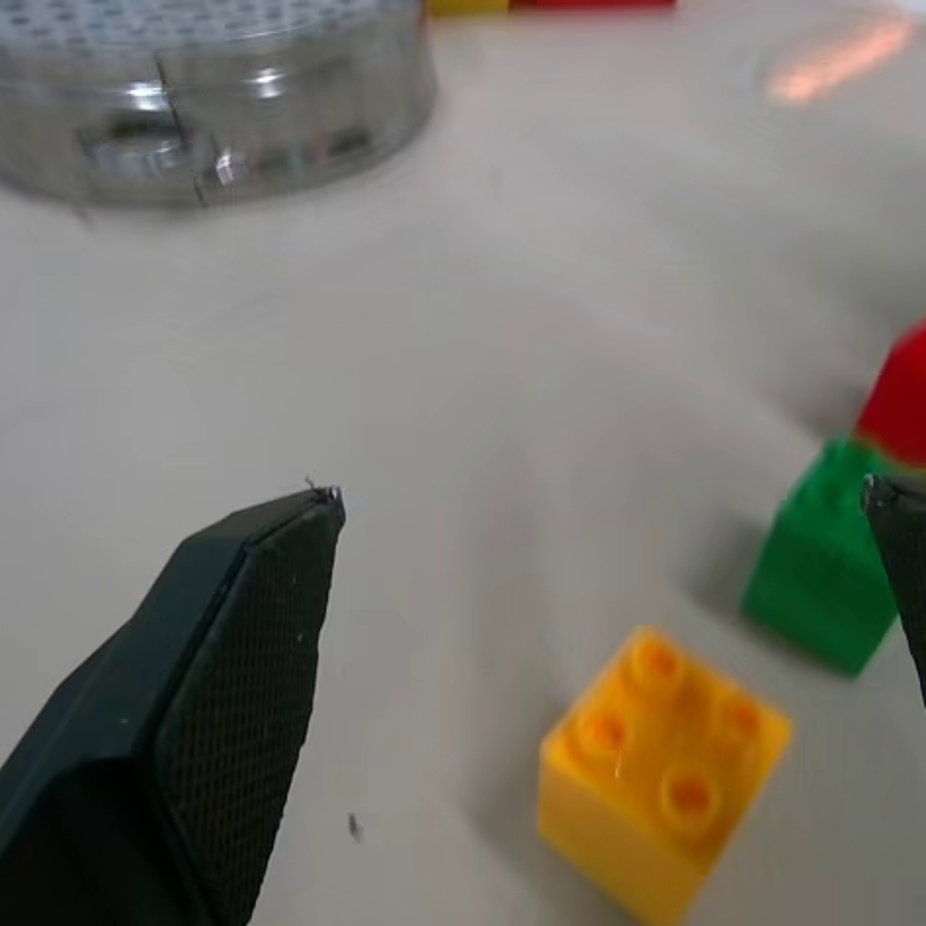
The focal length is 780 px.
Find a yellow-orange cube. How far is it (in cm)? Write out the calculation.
Pixel: (665, 772)
Opposite edges: (562, 719), (734, 831)
Apparent span = √((734 - 562)² + (831 - 719)²) = 205 px
True span ≈ 2.9 cm
Depth = focal length · true span / apparent span = 780 · 2.9 / 205 = 11.0 cm
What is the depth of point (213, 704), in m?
0.064
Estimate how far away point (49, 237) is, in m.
0.272
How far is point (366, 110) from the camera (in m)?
0.312
